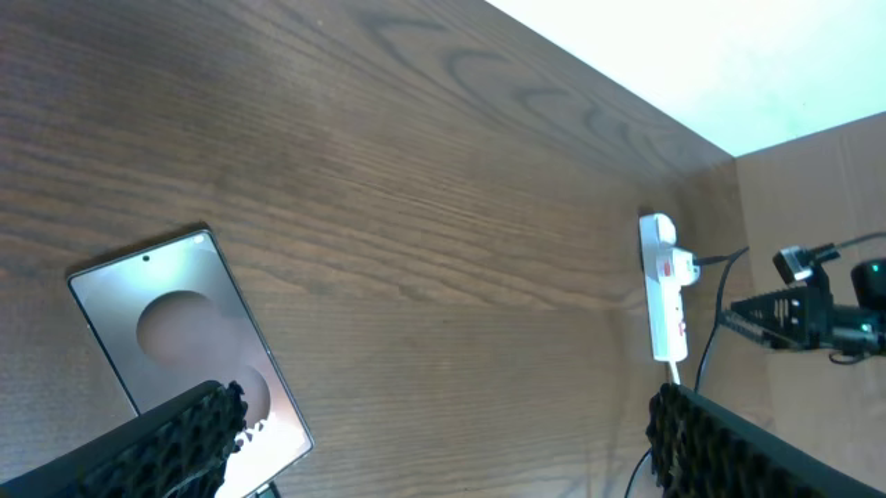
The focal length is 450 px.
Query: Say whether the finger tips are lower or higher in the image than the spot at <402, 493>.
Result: Higher
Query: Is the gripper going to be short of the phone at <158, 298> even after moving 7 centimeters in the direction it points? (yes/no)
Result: Yes
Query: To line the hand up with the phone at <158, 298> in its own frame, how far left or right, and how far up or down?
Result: 0.168 meters to the left, 0.068 meters down
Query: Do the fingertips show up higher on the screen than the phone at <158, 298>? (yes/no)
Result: No
